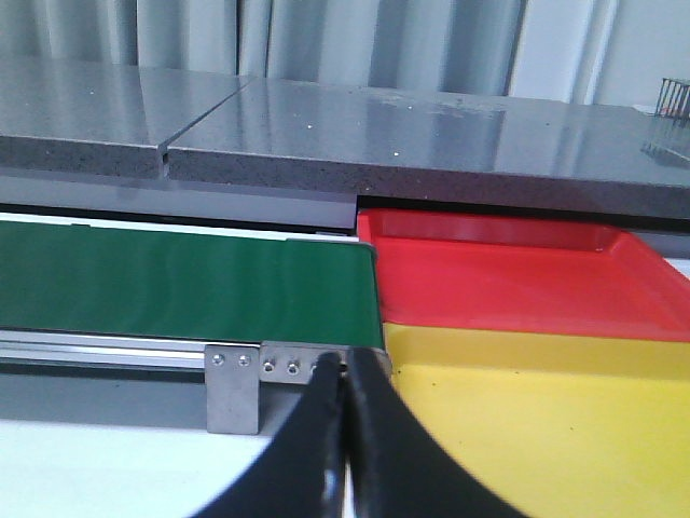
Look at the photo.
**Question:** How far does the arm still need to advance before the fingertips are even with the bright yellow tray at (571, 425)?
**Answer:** 20.8 centimeters

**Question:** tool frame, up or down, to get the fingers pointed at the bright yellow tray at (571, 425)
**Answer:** Down

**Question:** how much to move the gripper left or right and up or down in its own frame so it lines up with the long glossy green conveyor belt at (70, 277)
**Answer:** Left: 19.5 centimeters, down: 8.1 centimeters

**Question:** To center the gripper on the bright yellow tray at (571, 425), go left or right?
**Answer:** Right

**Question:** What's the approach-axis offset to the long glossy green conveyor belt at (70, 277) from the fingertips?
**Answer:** 24.4 centimeters

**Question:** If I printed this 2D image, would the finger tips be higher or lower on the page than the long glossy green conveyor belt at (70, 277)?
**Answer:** Lower

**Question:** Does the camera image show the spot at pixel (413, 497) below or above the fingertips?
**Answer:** Below

